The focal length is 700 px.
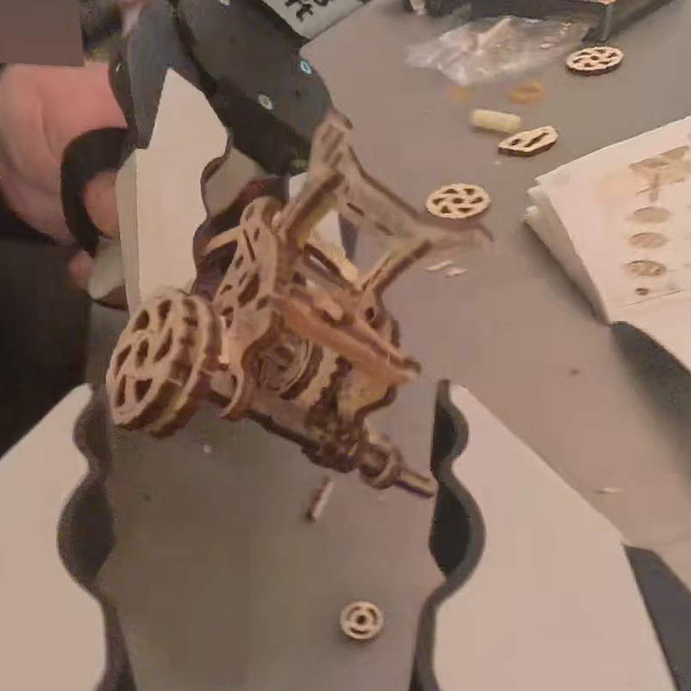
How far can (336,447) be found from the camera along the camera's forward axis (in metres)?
0.174

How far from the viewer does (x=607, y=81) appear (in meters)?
0.470

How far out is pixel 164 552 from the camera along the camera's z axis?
24.7 centimetres

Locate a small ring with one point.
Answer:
(361, 620)

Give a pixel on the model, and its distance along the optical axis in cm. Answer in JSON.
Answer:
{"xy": [306, 332], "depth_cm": 16.3}

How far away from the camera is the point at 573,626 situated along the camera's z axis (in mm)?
78

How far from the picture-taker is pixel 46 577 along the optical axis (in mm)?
78

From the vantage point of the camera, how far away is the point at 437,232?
188 millimetres

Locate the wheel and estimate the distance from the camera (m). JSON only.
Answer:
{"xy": [163, 377], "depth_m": 0.138}

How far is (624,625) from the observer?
3.10 inches

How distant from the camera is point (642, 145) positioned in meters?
0.349

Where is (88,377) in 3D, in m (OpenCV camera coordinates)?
(-0.128, 0.019, 0.334)

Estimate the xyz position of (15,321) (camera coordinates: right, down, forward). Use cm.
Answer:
(-18.3, -0.9, 37.1)
